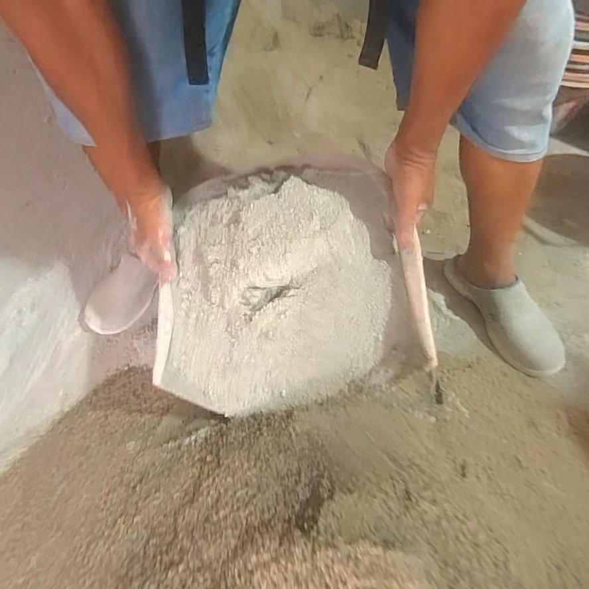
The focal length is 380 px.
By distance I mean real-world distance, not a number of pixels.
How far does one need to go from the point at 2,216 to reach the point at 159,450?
1.286 feet

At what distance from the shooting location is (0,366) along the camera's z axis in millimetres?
564

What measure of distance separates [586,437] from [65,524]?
672mm

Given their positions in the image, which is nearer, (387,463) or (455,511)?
(455,511)

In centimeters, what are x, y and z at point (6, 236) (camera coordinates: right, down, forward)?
(-41.2, -8.3, 54.3)

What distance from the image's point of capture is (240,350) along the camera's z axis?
1.483 feet

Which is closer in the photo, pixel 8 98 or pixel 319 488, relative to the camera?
pixel 319 488

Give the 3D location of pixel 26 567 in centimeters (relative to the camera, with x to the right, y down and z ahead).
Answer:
(-29.2, 29.7, 41.4)

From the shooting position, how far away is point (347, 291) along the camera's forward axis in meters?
0.47

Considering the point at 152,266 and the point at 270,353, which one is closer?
the point at 270,353

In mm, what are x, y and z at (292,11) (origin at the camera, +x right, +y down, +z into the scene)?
(-6, -968, 1300)

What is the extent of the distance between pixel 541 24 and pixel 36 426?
2.727ft

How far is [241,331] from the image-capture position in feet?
1.49

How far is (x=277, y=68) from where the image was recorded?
1.10 meters

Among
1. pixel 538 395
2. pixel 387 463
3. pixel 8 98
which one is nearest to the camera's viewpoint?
pixel 387 463

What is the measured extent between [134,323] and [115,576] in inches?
16.96

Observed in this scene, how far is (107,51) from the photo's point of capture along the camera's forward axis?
350 mm

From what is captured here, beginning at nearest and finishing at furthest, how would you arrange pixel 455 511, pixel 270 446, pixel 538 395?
pixel 455 511, pixel 270 446, pixel 538 395

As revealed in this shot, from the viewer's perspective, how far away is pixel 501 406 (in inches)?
19.84

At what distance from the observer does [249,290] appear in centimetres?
45.8

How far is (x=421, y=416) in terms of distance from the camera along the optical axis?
452 millimetres

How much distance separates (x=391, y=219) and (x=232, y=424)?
0.34 metres

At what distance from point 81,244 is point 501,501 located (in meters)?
0.72
